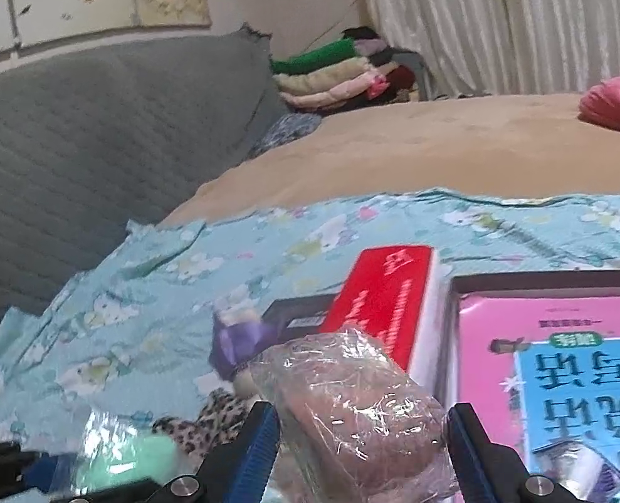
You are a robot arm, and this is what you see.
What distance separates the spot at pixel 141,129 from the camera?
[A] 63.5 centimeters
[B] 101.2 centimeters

B

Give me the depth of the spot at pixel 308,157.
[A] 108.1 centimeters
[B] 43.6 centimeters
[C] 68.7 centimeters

A

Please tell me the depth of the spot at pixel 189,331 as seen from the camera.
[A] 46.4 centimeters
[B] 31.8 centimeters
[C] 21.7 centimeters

A

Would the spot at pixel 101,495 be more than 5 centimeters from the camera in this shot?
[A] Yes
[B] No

A

